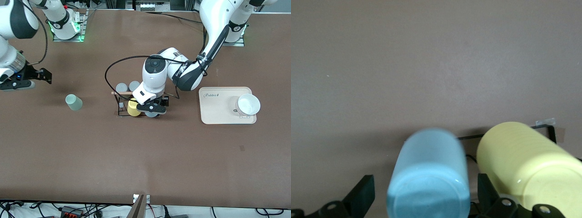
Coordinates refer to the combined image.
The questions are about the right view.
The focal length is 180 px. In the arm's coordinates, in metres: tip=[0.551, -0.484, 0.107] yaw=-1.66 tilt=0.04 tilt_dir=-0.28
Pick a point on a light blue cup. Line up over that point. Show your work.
Light blue cup: at (428, 174)
Spot straight below the gripper: (427, 177)
Gap right in the image ≈ 0.003 m
Gap up in the image ≈ 0.018 m
Image right, in the arm's axes = (cos(yaw), sin(yaw)) = (cos(-1.66), sin(-1.66)) = (-0.089, -0.996)
Image up, in the arm's axes = (-sin(yaw), cos(yaw)) = (0.996, -0.089)
Move = gap right · image right + gap up · image up = 0.003 · (-0.089, -0.996) + 0.018 · (0.996, -0.089) = (0.018, -0.005) m
Goal = tip + move = (0.551, -0.484) + (0.018, -0.005) = (0.569, -0.489) m
Distance to move = √(0.018² + (-0.005)²) = 0.019 m
Lined up before moving (within 0.02 m)? 0.019 < 0.02, so yes
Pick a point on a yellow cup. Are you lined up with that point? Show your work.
Yellow cup: at (528, 164)
Spot straight below the gripper: (427, 177)
Gap right in the image ≈ 0.076 m
Gap up in the image ≈ 0.025 m
Image right, in the arm's axes = (cos(yaw), sin(yaw)) = (cos(-1.66), sin(-1.66)) = (-0.089, -0.996)
Image up, in the arm's axes = (-sin(yaw), cos(yaw)) = (0.996, -0.089)
Move = gap right · image right + gap up · image up = 0.076 · (-0.089, -0.996) + 0.025 · (0.996, -0.089) = (0.018, -0.078) m
Goal = tip + move = (0.551, -0.484) + (0.018, -0.078) = (0.569, -0.562) m
Distance to move = √(0.018² + (-0.078)²) = 0.080 m
Lined up (within 0.02 m)? 0.080 ≥ 0.02, so no
